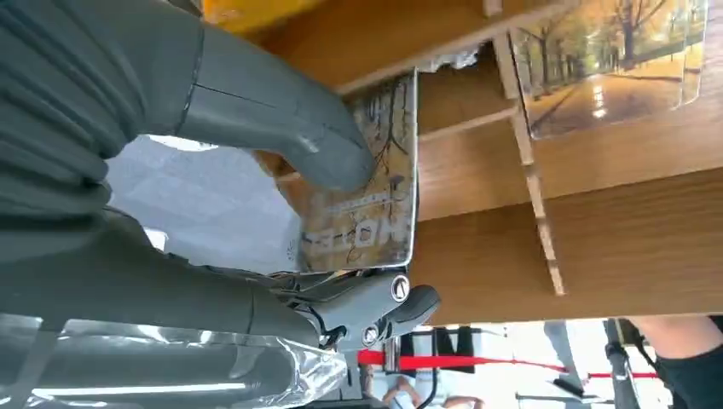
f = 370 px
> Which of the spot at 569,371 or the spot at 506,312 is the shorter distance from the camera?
the spot at 506,312
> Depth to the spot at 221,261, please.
3.296 meters
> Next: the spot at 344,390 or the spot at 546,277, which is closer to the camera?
the spot at 546,277
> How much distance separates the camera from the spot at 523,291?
0.206 meters
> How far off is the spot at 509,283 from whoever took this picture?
0.212 meters
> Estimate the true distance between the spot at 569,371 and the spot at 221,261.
3.024 meters
